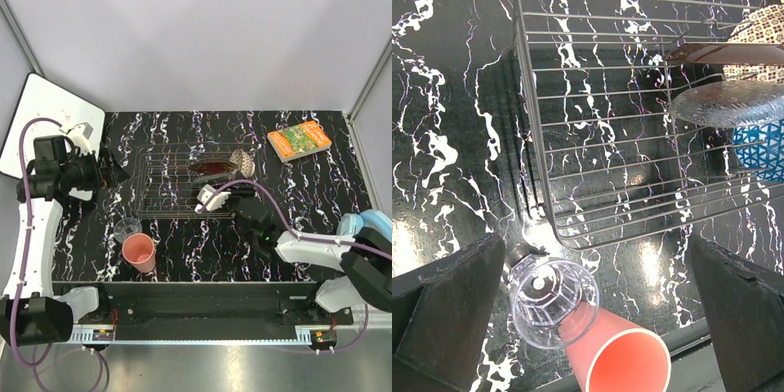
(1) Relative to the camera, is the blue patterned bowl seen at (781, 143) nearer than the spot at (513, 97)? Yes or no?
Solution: no
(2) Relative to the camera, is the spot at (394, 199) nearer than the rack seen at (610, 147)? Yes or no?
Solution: yes
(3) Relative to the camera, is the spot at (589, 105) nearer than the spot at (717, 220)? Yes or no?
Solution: yes
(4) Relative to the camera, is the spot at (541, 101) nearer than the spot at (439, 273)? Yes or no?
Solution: no
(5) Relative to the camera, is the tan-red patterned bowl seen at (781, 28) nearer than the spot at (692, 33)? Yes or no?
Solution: yes
